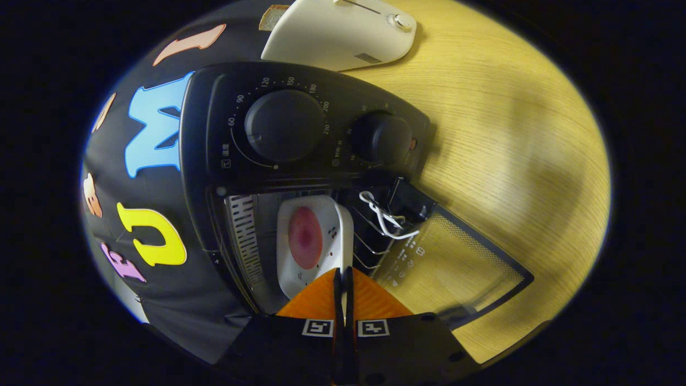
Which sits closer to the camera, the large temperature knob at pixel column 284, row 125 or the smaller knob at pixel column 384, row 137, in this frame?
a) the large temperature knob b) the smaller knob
a
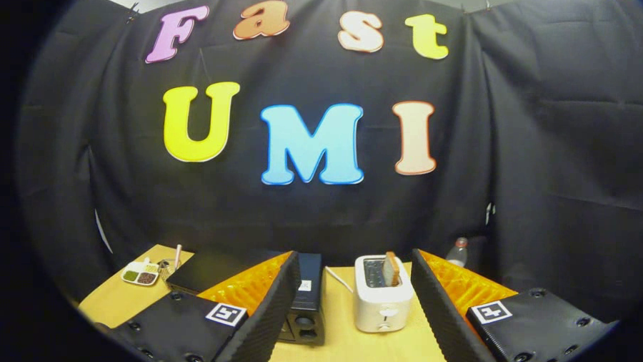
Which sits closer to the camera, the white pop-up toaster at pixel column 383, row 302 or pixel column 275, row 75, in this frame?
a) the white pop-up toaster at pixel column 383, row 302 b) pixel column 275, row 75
a
